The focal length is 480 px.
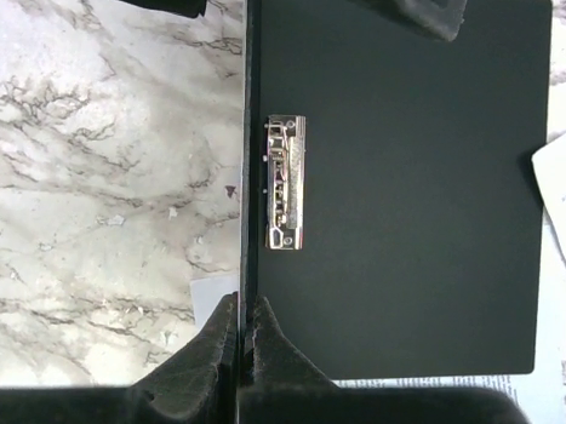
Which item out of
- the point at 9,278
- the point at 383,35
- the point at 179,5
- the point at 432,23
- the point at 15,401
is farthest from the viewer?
the point at 383,35

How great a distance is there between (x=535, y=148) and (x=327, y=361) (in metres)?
0.241

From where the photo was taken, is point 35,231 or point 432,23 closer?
point 432,23

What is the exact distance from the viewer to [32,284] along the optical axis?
33.7 centimetres

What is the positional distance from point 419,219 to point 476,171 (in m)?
0.061

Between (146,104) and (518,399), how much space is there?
384mm

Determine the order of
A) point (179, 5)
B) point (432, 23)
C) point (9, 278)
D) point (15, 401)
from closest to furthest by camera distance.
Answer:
point (15, 401) < point (432, 23) < point (179, 5) < point (9, 278)

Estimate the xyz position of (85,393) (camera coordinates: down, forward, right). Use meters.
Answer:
(0.013, 0.032, -0.014)

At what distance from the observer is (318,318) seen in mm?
367

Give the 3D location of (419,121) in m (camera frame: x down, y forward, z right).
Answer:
(-0.070, 0.379, 0.107)

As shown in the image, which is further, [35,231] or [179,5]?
[35,231]

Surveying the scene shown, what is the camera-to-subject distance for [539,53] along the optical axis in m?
0.395

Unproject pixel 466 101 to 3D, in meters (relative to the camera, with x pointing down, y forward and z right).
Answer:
(-0.087, 0.385, 0.144)

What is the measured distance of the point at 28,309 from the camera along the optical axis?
33.7cm

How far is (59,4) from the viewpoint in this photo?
0.341 m

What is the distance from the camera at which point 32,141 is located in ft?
1.108

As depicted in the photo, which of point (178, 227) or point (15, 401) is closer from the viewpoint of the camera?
point (15, 401)

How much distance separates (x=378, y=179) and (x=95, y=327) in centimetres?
24.3

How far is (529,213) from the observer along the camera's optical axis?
0.394 m

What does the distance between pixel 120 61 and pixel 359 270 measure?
237 millimetres

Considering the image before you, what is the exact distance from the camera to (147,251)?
0.349 m

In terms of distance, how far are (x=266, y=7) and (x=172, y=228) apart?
0.178 meters

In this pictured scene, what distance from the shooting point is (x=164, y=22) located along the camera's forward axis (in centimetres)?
35.1
